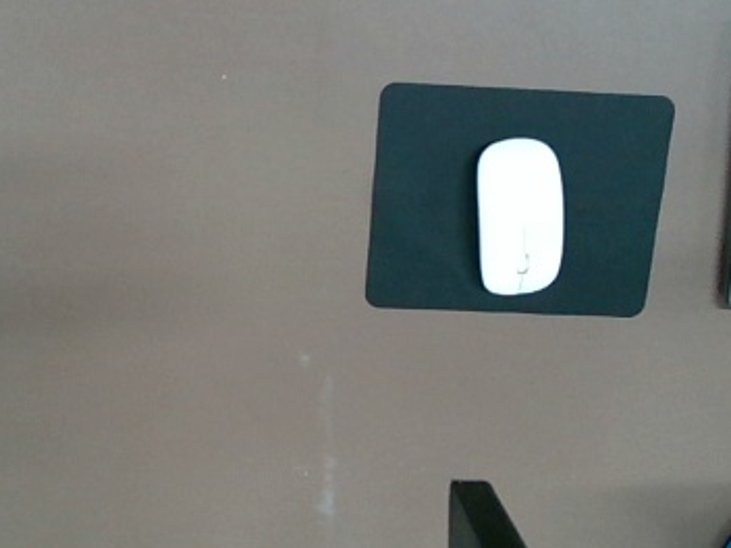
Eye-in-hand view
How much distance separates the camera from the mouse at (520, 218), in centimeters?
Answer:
The camera is 56.7 centimeters from the mouse at (520, 218).
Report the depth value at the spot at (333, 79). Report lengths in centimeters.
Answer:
About 53.9 centimeters.
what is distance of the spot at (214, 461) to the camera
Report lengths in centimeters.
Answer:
I'd estimate 61.6 centimeters.
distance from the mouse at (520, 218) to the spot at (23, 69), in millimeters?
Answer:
That's roughly 353 millimeters.
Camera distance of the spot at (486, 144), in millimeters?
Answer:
Maybe 569 millimeters.
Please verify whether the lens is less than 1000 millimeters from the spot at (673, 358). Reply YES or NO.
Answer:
YES.
